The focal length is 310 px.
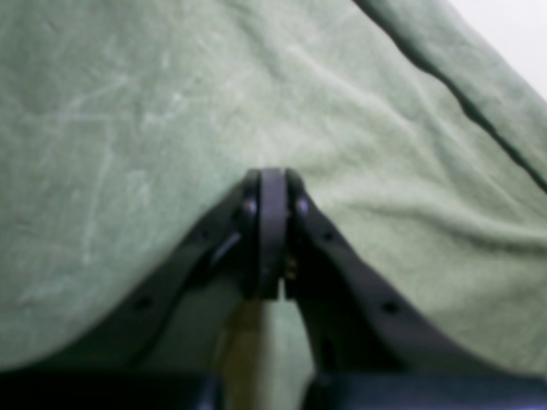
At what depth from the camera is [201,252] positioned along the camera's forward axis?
7.9 cm

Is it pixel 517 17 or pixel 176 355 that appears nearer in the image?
pixel 176 355

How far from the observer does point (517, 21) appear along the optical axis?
7.55 inches

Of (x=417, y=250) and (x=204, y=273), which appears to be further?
(x=417, y=250)

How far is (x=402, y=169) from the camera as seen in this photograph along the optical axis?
0.156 m

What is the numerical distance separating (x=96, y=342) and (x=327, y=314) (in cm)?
5.3

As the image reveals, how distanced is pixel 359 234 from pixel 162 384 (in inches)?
5.06

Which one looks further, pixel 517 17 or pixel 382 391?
pixel 517 17

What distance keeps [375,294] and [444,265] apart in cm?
12.1

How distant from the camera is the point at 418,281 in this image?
0.533 feet

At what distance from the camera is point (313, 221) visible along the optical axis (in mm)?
94

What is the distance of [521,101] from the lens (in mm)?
183

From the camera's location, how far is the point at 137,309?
0.201 feet

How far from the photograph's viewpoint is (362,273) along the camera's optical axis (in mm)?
74

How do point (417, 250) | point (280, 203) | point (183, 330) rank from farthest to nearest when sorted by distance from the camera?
point (417, 250)
point (280, 203)
point (183, 330)

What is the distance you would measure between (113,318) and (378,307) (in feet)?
0.173

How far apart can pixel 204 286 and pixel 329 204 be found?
8.3 centimetres

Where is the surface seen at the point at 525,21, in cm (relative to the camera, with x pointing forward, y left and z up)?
(19.5, -15.7, 11.5)

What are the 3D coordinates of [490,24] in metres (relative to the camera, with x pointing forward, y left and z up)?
(0.181, -0.125, 0.104)

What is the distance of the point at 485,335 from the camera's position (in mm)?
172

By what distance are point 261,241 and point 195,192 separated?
0.044 meters

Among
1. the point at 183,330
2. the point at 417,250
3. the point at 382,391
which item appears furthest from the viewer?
the point at 417,250

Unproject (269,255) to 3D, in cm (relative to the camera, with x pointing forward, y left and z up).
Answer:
(10.2, 0.1, -1.7)
